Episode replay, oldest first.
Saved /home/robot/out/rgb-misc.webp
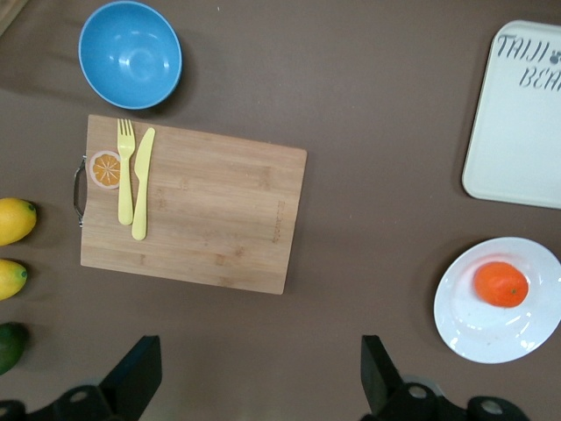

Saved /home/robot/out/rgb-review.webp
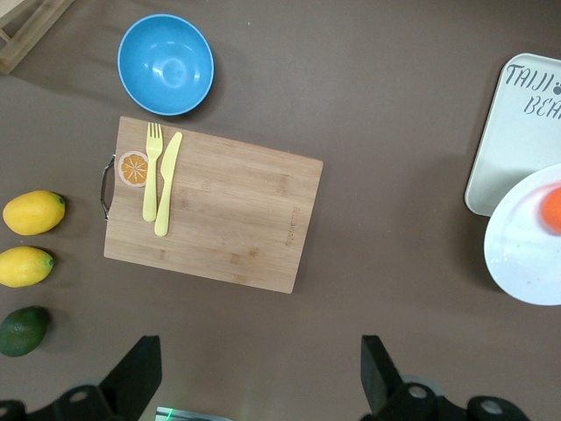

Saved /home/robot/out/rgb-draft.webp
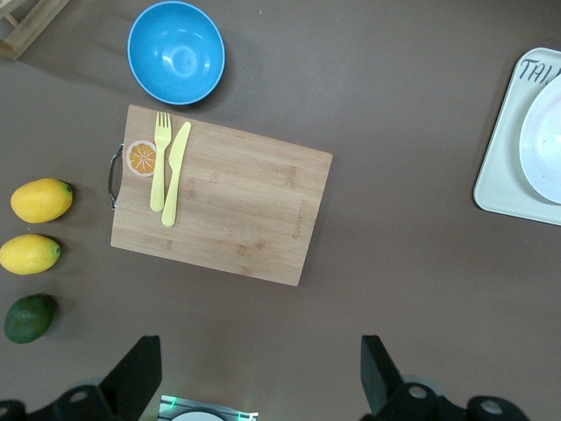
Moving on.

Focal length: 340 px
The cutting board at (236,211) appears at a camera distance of 56.8 centimetres.
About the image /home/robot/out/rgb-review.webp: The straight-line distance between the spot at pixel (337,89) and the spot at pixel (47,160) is 48.5 centimetres.
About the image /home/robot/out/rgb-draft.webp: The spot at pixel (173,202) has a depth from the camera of 55.9 centimetres.
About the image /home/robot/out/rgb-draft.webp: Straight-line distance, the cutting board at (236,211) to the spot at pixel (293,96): 20.9 centimetres.
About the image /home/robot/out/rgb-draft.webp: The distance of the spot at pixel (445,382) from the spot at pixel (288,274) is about 39.5 centimetres.
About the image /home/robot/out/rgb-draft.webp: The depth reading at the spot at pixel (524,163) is 57.2 centimetres.
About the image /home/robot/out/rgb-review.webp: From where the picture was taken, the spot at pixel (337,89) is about 54.6 centimetres away.
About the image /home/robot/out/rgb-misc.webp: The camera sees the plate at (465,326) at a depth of 58.7 centimetres.
